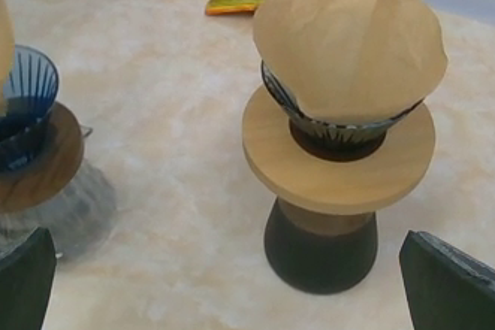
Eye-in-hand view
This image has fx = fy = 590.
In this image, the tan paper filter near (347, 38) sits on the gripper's right.
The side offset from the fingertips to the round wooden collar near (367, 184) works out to 76 mm right.
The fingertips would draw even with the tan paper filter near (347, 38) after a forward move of 174 mm.
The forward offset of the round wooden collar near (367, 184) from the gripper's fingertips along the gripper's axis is 128 mm.
